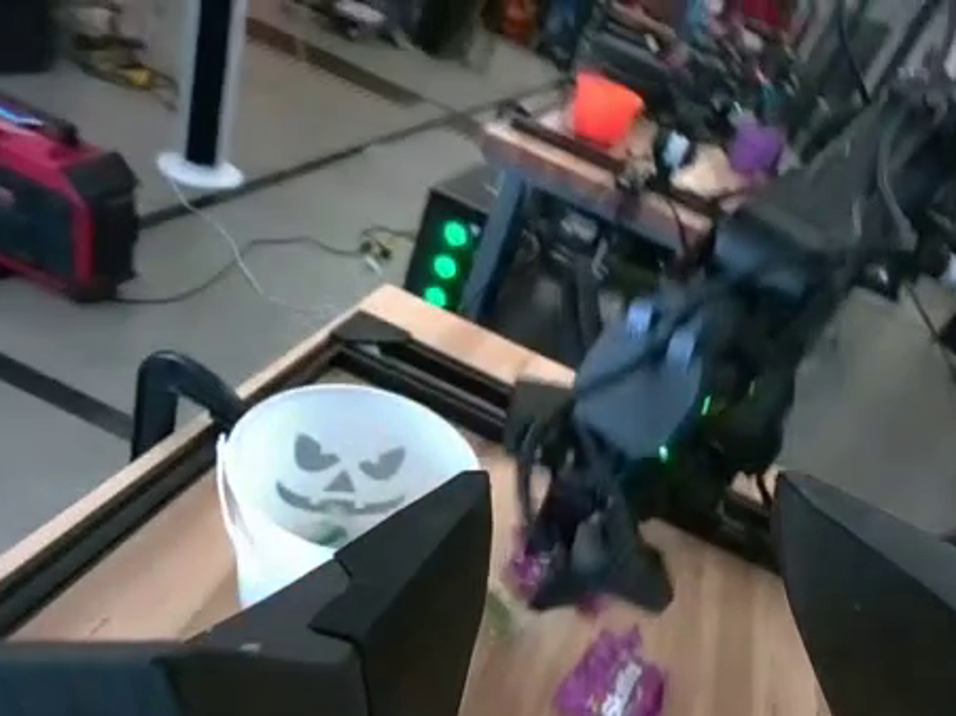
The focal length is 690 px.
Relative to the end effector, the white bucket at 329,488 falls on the left.
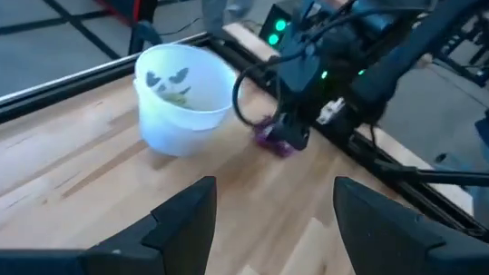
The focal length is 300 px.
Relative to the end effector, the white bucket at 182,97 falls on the left.
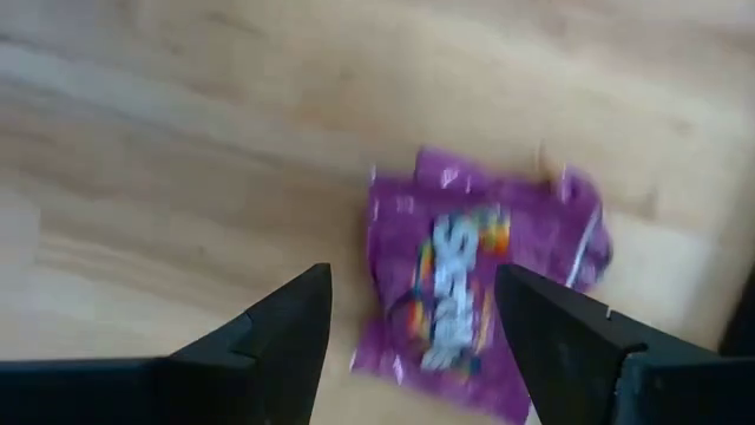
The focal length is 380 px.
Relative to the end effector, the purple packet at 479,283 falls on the right.
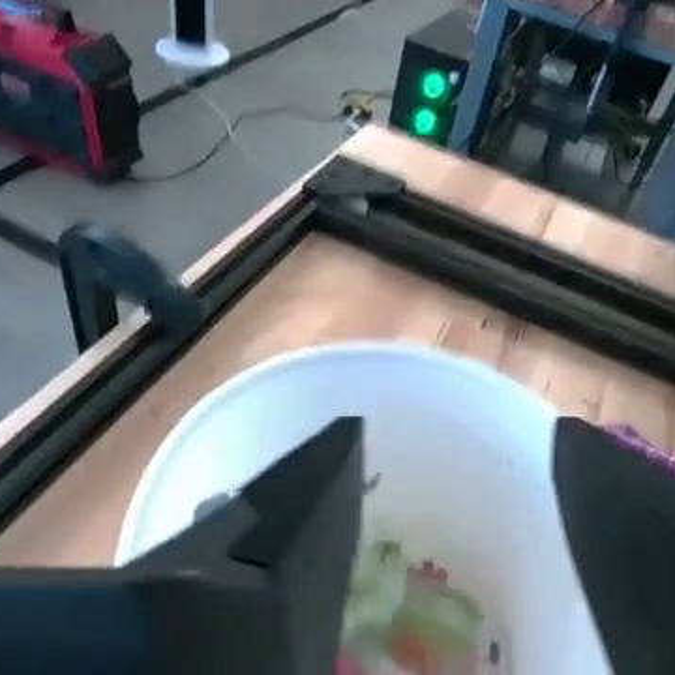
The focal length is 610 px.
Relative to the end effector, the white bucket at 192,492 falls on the left.
